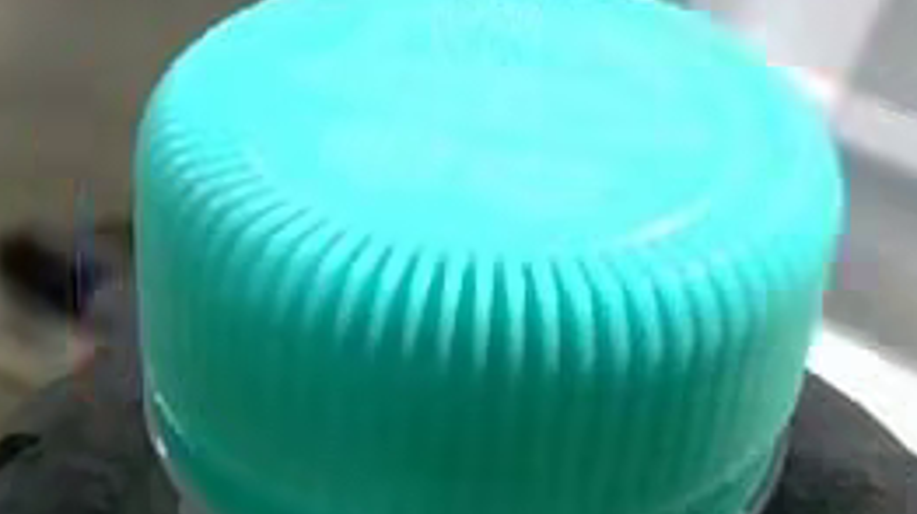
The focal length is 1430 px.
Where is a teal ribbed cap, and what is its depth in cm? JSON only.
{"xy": [495, 232], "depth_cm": 6.1}
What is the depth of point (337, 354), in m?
0.061
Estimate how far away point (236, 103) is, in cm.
7.0
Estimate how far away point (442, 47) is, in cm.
7.5
